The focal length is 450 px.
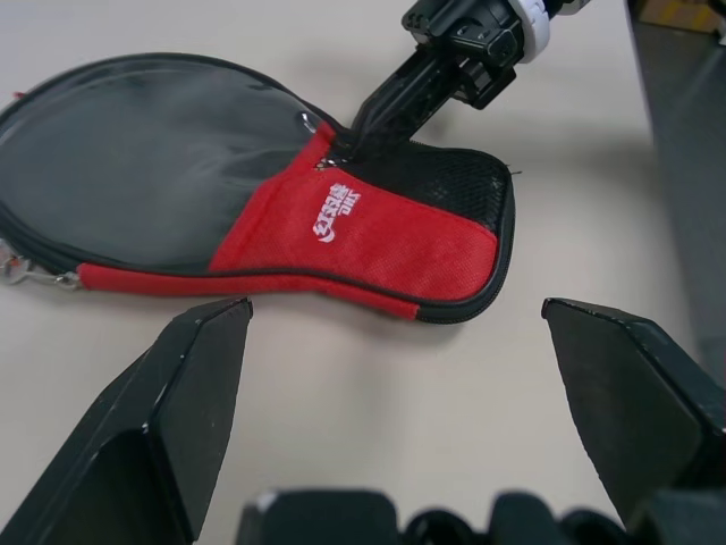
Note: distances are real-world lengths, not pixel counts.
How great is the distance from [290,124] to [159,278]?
115 millimetres

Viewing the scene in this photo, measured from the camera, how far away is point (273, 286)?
7.94 inches

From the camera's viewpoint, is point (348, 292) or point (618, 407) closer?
point (618, 407)

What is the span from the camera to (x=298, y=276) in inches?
7.89

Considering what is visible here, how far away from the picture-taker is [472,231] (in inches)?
8.31

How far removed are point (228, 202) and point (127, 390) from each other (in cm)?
17.3

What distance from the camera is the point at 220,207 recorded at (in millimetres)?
223

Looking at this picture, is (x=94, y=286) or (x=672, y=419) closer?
(x=672, y=419)

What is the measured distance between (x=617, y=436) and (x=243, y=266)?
0.164 m

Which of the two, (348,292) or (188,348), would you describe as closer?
(188,348)

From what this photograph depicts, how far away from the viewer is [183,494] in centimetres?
6.4

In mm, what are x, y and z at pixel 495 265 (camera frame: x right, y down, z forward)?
(59, -5, 202)

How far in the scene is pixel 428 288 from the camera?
195 mm

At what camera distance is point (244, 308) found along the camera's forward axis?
0.332 ft

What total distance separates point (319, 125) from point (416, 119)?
0.055 m

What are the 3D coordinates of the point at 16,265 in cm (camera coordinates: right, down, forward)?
(-16.1, -0.5, 20.7)

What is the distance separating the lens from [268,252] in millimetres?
206

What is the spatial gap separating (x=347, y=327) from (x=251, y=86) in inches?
6.08

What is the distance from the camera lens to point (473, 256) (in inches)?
8.02

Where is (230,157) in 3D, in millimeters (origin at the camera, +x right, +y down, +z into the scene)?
(-71, -64, 241)

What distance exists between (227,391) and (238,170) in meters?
0.174
